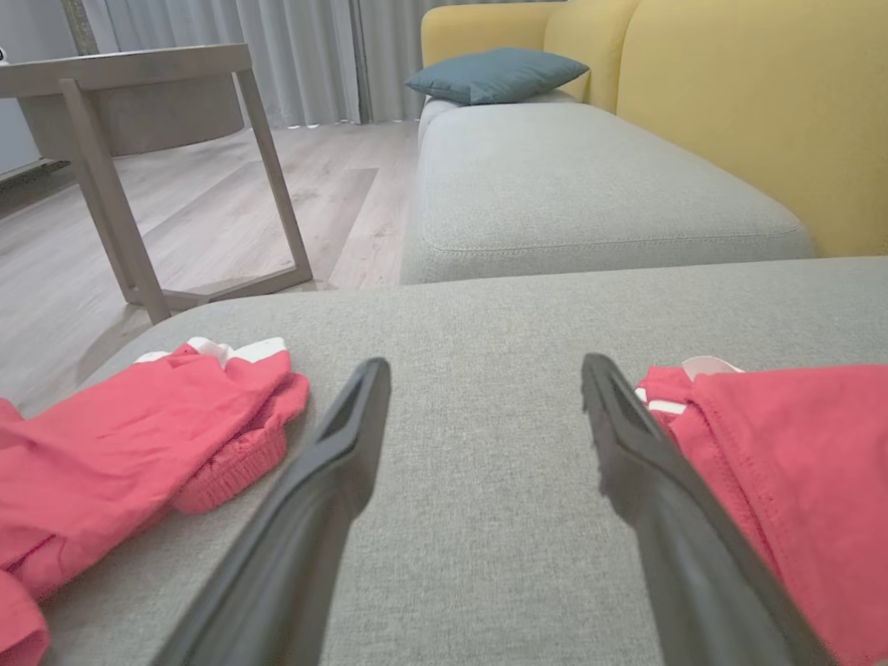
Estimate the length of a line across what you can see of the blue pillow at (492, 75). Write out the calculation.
Physical size ≈ 65.7 cm
Opposite edges: (406, 81), (588, 70)
Size in pixels = √((588 − 406)² + (81 − 70)²) = 182 px
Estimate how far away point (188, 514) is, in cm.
23.7
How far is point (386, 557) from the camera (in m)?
0.213
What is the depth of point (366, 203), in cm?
188.1
